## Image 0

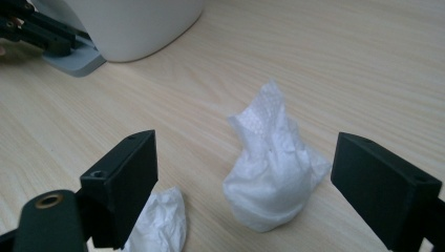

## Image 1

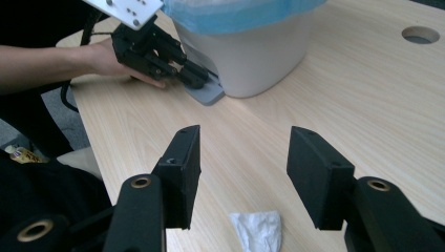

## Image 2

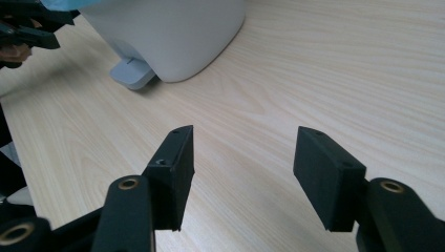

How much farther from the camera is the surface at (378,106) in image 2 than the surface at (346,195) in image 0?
109 mm

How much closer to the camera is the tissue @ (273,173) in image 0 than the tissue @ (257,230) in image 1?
90 mm

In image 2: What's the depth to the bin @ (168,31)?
About 242 mm

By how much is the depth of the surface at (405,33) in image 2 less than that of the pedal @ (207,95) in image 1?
109 mm

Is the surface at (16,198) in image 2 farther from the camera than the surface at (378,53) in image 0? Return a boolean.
True

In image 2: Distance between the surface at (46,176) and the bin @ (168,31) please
About 227 mm

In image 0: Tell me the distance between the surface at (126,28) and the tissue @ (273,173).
About 202 mm

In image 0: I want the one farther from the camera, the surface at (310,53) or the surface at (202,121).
The surface at (310,53)

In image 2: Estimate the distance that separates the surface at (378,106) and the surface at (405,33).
About 101 mm

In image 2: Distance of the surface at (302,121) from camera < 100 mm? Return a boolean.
False

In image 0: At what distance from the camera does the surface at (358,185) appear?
About 84 mm

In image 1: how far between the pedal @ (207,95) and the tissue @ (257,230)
About 202 mm

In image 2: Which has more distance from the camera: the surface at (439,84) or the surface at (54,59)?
The surface at (54,59)

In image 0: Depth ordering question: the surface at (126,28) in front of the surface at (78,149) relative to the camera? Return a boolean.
False

